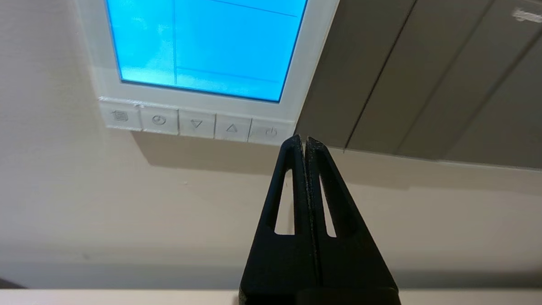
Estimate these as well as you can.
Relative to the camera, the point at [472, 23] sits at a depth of 11 cm.
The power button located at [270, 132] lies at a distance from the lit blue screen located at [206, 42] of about 5 cm.
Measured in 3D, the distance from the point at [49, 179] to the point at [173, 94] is 12 cm.
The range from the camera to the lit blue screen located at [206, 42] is 11 cm.
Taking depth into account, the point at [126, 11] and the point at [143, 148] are 8 cm apart.
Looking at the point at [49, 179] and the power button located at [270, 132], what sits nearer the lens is the power button located at [270, 132].
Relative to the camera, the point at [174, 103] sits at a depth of 13 cm.
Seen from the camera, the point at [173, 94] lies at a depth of 13 cm.
